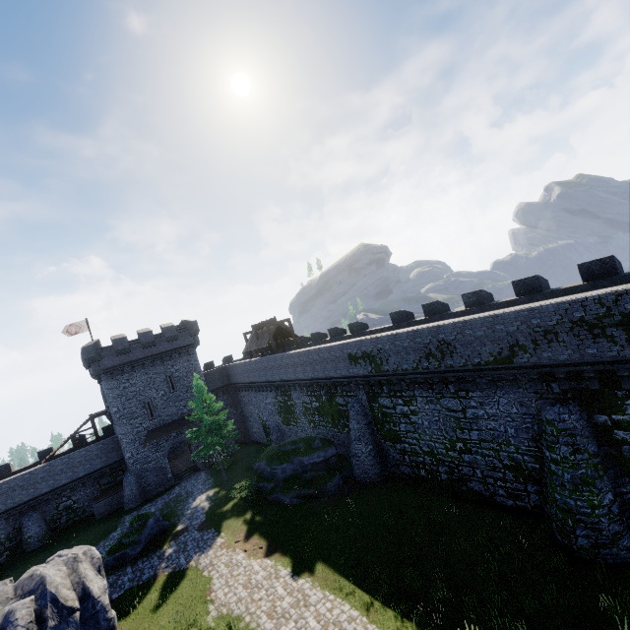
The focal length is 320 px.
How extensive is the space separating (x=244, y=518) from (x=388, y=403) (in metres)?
13.7

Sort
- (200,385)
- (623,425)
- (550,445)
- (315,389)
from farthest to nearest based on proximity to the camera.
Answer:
1. (200,385)
2. (315,389)
3. (550,445)
4. (623,425)

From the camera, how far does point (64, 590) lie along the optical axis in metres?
11.5

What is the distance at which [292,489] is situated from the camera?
77.4ft

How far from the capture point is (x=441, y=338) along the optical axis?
56.2 ft

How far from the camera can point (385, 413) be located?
2241cm

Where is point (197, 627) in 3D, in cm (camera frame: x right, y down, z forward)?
(-554, 1471, 1483)

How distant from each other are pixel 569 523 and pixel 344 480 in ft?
47.2

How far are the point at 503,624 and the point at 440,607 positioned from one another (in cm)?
208

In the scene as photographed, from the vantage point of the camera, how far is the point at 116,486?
114 ft

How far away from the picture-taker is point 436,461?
19.9m

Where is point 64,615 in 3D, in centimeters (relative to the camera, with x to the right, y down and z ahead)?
(-871, 1046, 1095)

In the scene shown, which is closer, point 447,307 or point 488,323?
point 488,323

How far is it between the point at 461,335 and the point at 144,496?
114ft

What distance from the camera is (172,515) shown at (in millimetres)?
27078

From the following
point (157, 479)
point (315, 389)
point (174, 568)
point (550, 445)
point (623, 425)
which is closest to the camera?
point (623, 425)

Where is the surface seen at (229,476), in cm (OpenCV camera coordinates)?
(-850, 1617, 3145)

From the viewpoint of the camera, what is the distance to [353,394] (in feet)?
80.5

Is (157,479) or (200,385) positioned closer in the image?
(200,385)

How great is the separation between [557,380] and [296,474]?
1874 centimetres

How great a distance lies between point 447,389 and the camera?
18156mm

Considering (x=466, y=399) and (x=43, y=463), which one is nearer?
(x=466, y=399)

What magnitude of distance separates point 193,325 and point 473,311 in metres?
31.1
